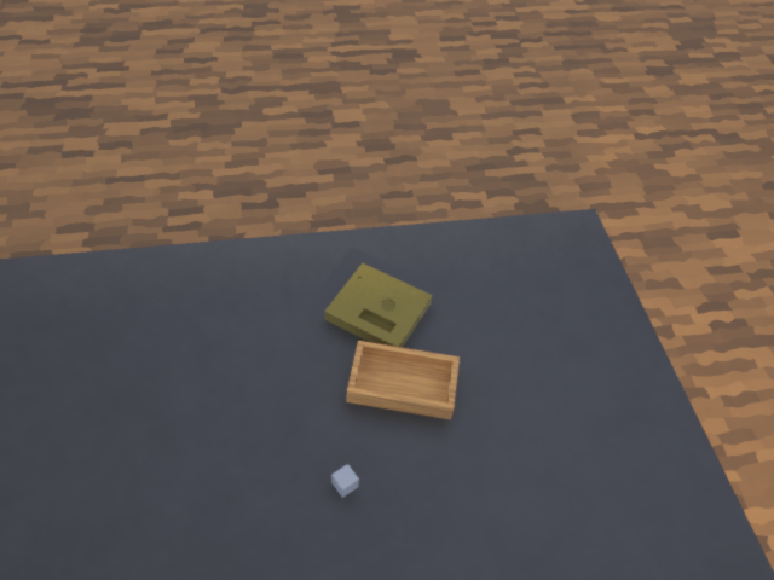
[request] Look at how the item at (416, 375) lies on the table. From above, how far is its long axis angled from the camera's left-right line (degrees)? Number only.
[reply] 9
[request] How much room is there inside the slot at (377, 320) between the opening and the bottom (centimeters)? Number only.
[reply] 1.2
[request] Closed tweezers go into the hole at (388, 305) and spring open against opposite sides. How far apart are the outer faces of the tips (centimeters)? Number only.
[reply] 2.1
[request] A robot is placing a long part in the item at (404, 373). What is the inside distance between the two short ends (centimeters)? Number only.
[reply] 11.6
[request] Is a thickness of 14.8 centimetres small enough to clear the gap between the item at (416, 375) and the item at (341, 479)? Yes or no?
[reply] No
